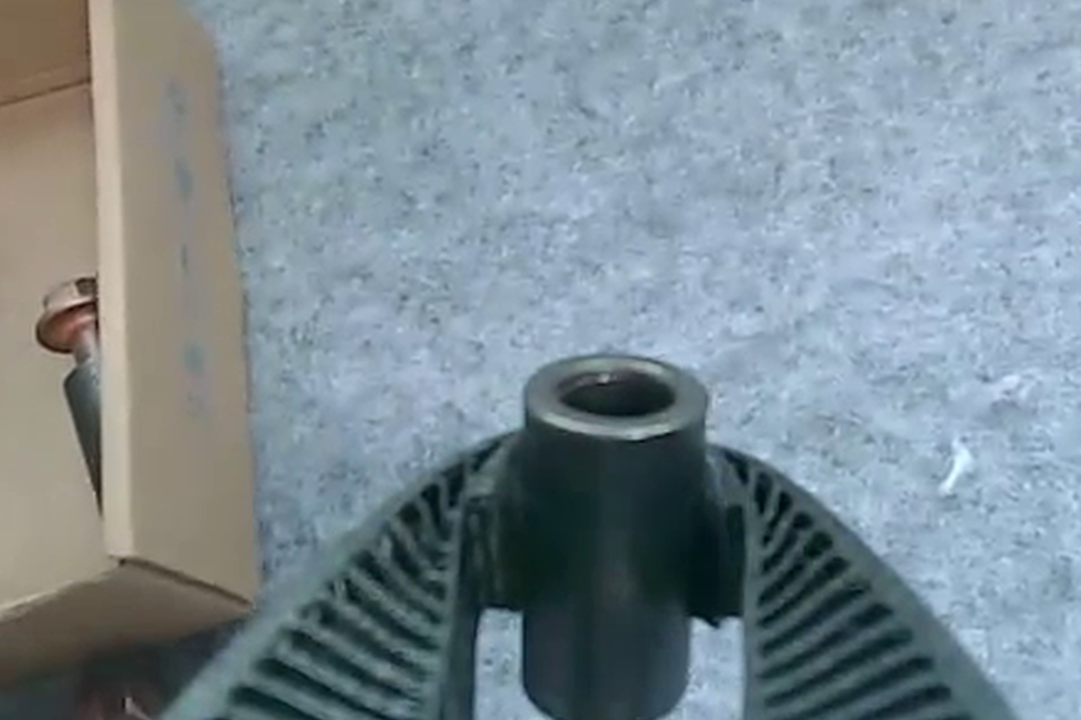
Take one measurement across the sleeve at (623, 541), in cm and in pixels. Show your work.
Physical size ≈ 2.4 cm
Edges: (492, 554), (725, 531)
Apparent size = √((725 − 492)² + (554 − 531)²) = 234 px
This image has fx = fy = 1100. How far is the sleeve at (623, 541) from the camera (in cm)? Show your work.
Depth = focal length × physical size / apparent size = 1100 × 2.4 / 234 = 11.3 cm
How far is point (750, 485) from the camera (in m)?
0.116
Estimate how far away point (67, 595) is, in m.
0.187
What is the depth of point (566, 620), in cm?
11.2
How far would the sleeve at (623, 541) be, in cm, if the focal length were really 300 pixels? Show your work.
Depth = focal length × physical size / apparent size = 300 × 2.4 / 234 = 3.1 cm
